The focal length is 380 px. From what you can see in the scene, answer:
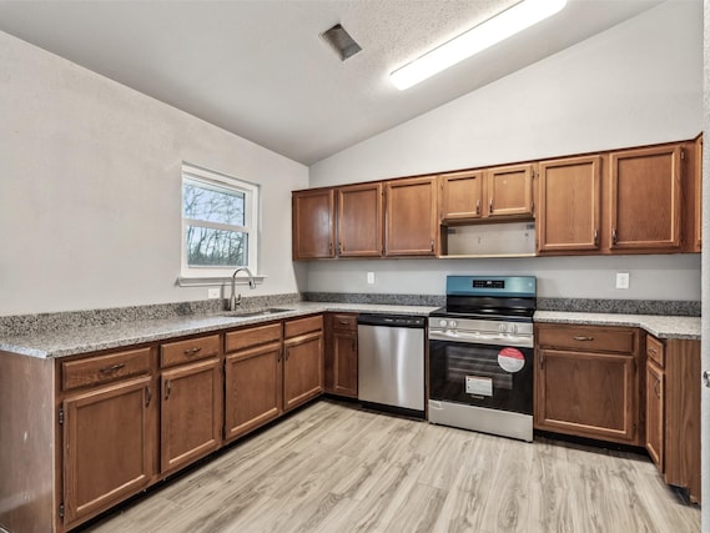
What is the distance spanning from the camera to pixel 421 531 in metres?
1.82

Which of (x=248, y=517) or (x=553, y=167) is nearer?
(x=248, y=517)

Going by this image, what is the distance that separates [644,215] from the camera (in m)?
2.75

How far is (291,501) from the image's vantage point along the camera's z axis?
2.05m

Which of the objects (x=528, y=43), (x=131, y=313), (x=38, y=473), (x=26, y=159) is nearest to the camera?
(x=38, y=473)

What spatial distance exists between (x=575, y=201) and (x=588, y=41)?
1.36 metres

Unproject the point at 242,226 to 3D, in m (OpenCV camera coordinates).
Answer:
(-1.07, -0.38, 3.62)

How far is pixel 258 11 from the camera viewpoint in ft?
6.95

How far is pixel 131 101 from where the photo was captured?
2.49 m

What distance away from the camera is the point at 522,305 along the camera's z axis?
10.7 ft

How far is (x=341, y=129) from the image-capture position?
145 inches

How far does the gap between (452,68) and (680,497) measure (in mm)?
3155

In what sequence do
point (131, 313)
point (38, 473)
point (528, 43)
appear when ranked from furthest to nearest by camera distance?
1. point (528, 43)
2. point (131, 313)
3. point (38, 473)

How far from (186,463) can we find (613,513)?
231 centimetres

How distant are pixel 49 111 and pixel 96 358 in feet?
4.65

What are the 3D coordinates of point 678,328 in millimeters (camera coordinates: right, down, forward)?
(1846, 356, 2220)

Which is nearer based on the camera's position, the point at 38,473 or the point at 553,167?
the point at 38,473

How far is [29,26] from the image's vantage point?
1.89 metres

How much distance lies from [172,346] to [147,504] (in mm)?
821

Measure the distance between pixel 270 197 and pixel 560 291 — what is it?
110 inches

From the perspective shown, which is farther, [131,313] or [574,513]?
[131,313]

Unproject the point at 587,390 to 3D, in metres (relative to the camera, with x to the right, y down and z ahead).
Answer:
(1.60, 0.85, 2.67)

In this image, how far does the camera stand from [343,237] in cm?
386
